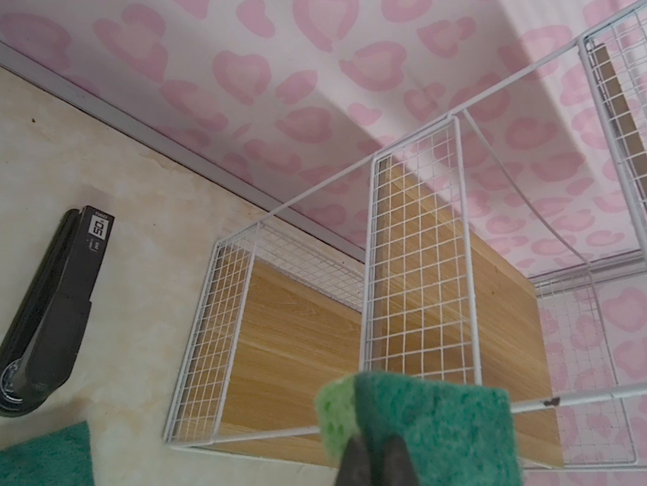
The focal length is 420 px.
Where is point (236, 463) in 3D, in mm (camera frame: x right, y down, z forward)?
(-85, 209, 457)

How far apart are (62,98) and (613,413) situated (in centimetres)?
84.9

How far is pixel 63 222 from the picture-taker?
402 mm

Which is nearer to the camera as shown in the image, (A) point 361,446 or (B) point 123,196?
(A) point 361,446

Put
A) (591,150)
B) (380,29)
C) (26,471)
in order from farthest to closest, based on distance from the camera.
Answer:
(591,150), (380,29), (26,471)

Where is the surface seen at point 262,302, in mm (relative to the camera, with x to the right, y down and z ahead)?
(-68, 64, 514)

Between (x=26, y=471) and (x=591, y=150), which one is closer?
(x=26, y=471)

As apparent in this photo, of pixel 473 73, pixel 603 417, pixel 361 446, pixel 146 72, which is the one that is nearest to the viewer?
pixel 361 446

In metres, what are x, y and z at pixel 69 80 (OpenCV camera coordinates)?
(-0.255, -0.156, 0.458)

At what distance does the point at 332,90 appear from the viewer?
439 millimetres

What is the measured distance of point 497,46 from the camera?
37.7cm

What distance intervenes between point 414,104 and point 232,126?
208mm

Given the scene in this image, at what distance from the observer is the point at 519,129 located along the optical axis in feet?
1.52

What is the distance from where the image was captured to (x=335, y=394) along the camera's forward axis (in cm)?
10.1

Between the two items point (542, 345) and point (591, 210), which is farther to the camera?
point (591, 210)

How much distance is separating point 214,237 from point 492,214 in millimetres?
394

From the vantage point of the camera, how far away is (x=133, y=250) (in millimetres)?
440

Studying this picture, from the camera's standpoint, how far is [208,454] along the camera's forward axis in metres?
0.44

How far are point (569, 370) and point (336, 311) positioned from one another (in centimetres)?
45.0

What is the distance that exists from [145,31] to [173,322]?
260mm

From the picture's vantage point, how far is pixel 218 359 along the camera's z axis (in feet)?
1.49

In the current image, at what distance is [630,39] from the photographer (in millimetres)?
354

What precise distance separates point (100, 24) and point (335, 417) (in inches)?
16.66
